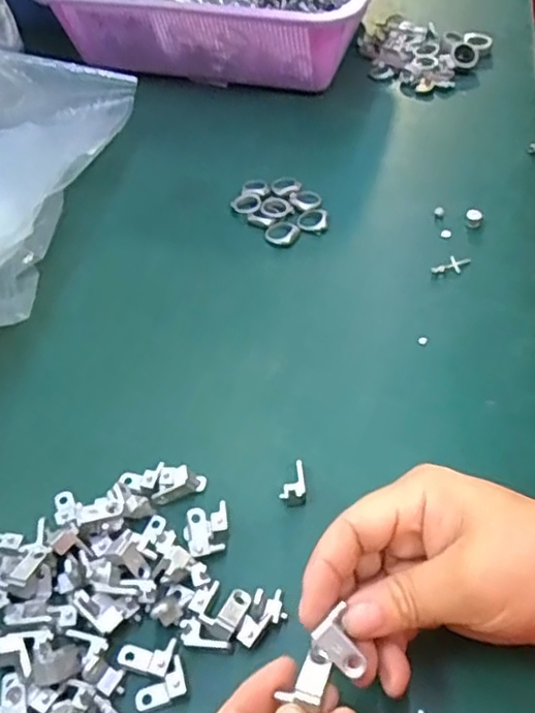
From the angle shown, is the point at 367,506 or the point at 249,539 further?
the point at 249,539

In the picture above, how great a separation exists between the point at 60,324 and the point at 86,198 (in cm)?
13.1

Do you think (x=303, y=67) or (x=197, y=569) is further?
(x=303, y=67)

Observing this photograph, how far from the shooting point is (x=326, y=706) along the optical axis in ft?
0.779

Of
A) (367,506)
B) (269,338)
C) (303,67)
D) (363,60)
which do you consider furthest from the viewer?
(363,60)

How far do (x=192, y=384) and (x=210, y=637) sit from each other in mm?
151

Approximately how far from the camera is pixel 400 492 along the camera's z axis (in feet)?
0.876

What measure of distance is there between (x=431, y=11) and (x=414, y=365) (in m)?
0.494

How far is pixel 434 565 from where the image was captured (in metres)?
0.253

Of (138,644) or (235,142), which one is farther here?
(235,142)

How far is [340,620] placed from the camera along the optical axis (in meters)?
0.249

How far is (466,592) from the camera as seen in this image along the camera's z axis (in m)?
0.241

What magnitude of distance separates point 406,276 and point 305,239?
8.0 cm

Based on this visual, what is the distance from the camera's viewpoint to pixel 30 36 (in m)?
0.663

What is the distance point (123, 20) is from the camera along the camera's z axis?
0.590 metres

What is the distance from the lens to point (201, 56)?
599 millimetres

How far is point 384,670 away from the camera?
25.7cm

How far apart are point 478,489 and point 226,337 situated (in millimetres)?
202

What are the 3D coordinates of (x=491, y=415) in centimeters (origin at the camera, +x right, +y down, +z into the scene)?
(12.8, 3.4, 37.3)

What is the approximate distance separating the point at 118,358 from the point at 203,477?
4.16 inches

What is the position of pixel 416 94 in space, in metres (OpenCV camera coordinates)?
(0.134, -0.235, 0.590)

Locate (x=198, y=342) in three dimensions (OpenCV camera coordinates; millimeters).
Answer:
(-43, -9, 420)

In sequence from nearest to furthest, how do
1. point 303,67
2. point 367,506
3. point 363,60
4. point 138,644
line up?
point 367,506 → point 138,644 → point 303,67 → point 363,60
